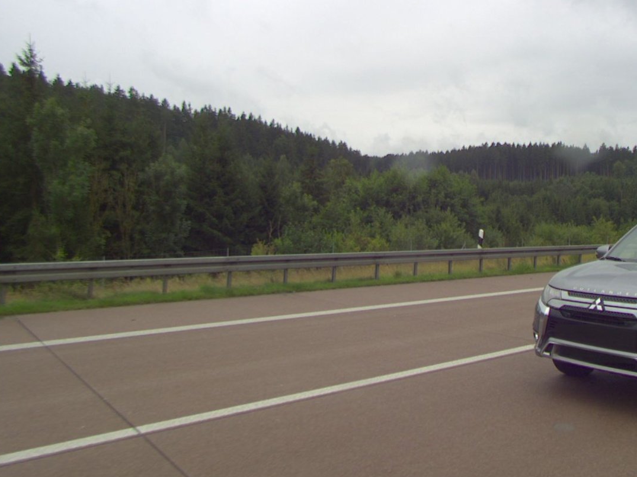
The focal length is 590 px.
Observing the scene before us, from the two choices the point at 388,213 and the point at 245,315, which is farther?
the point at 388,213

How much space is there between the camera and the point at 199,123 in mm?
54839

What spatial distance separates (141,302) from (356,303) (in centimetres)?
385

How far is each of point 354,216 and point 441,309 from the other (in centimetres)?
2728

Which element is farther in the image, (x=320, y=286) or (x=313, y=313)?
(x=320, y=286)

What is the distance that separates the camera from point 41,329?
851 cm

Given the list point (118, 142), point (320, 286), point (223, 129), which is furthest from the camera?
point (223, 129)

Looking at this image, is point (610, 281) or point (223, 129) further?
point (223, 129)

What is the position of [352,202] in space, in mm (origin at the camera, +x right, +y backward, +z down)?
(2480, -41142, -2423)

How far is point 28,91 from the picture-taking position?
4046cm

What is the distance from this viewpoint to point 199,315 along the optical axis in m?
9.53

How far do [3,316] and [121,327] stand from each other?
2.62m

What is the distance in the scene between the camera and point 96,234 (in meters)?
38.6

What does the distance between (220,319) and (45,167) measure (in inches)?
1274

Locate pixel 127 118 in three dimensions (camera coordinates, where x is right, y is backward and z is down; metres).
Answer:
(-14.20, -46.71, -8.77)

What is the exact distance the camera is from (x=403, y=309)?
387 inches

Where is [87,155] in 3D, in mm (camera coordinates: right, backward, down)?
(-16316, -44955, -5808)

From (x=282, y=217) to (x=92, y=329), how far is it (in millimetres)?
49479

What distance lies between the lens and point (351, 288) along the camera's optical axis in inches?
516

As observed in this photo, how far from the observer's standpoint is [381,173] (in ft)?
134

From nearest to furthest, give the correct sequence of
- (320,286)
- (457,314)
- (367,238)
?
1. (457,314)
2. (320,286)
3. (367,238)

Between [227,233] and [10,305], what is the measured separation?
40.8 metres

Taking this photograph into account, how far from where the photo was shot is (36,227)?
3570 centimetres
